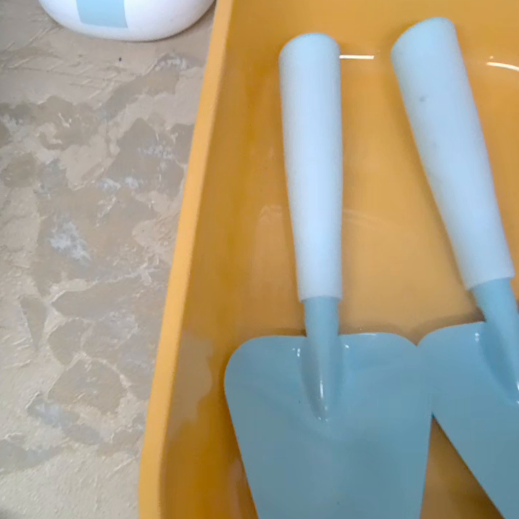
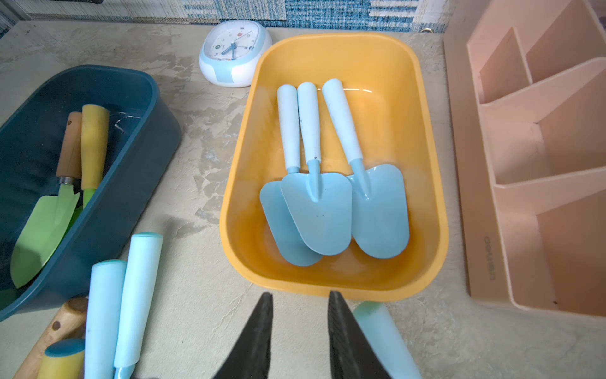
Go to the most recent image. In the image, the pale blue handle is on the left.
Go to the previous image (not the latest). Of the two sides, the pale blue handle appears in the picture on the right.
